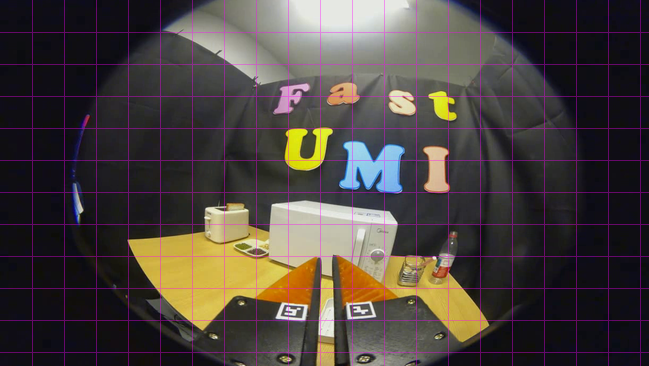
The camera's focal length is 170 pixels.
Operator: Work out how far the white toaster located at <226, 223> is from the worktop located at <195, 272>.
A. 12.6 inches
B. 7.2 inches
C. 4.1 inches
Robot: A
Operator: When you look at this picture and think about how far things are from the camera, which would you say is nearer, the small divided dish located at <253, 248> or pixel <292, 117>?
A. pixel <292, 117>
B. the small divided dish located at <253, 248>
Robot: B
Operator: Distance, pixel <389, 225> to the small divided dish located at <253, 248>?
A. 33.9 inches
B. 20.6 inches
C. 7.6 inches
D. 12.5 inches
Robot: B
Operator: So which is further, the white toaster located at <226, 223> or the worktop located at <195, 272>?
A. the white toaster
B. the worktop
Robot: A
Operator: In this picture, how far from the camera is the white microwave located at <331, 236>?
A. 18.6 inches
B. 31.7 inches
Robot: A
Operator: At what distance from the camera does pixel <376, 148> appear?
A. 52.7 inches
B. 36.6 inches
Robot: B
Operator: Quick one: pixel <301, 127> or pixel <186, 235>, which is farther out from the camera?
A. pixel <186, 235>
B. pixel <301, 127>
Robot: B
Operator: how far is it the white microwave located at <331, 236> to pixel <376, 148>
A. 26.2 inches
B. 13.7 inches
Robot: A
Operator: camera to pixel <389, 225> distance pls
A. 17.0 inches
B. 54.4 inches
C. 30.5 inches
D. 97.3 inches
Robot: A
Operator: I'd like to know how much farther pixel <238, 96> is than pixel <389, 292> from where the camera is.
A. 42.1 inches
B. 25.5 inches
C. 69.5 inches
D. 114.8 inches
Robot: A
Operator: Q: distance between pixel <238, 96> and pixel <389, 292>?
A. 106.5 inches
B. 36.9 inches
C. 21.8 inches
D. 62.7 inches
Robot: D
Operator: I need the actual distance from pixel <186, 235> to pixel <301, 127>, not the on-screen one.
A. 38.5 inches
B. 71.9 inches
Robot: A
